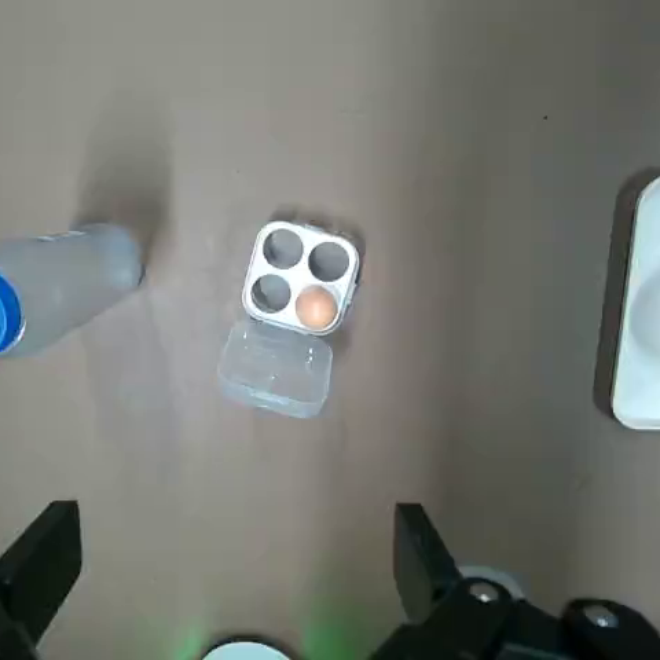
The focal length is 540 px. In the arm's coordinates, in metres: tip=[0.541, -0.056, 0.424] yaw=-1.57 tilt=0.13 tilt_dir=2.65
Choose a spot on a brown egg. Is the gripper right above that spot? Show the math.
Brown egg: pixel (316, 305)
Spot straight below the gripper: (290, 295)
Gap right in the image ≈ 0.026 m
Gap up in the image ≈ -0.007 m
Image right, in the arm's axes = (cos(yaw), sin(yaw)) = (cos(-1.57), sin(-1.57)) = (0.001, -1.000)
Image up, in the arm's axes = (-sin(yaw), cos(yaw)) = (1.000, 0.001)
Move = gap right × image right + gap up × image up = 0.026 × (0.001, -1.000) + (-0.007) × (1.000, 0.001) = (-0.007, -0.026) m
New position = tip + move = (0.541, -0.056) + (-0.007, -0.026) = (0.534, -0.082) m
Length of the move = √((-0.007)² + (-0.026)²) = 0.027 m
Lined up (within 0.02 m)? 0.027 ≥ 0.02, so no
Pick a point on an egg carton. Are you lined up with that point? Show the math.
Egg carton: pixel (296, 257)
Spot straight below the gripper: (290, 295)
Gap right in the image ≈ 0.005 m
Gap up in the image ≈ 0.037 m
Image right, in the arm's axes = (cos(yaw), sin(yaw)) = (cos(-1.57), sin(-1.57)) = (0.001, -1.000)
Image up, in the arm's axes = (-sin(yaw), cos(yaw)) = (1.000, 0.001)
Move = gap right × image right + gap up × image up = 0.005 × (0.001, -1.000) + 0.037 × (1.000, 0.001) = (0.037, -0.005) m
New position = tip + move = (0.541, -0.056) + (0.037, -0.005) = (0.578, -0.061) m
Length of the move = √(0.037² + (-0.005)²) = 0.037 m
Lined up (within 0.02 m)? 0.037 ≥ 0.02, so no
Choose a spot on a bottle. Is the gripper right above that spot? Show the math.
Bottle: pixel (8, 296)
Spot straight below the gripper: (290, 295)
Gap right in the image ≈ -0.177 m
Gap up in the image ≈ 0.031 m
Image right, in the arm's axes = (cos(yaw), sin(yaw)) = (cos(-1.57), sin(-1.57)) = (0.001, -1.000)
Image up, in the arm's axes = (-sin(yaw), cos(yaw)) = (1.000, 0.001)
Move = gap right × image right + gap up × image up = -0.177 × (0.001, -1.000) + 0.031 × (1.000, 0.001) = (0.031, 0.177) m
New position = tip + move = (0.541, -0.056) + (0.031, 0.177) = (0.572, 0.121) m
Length of the move = √(0.031² + 0.177²) = 0.180 m
Lined up (within 0.02 m)? 0.180 ≥ 0.02, so no
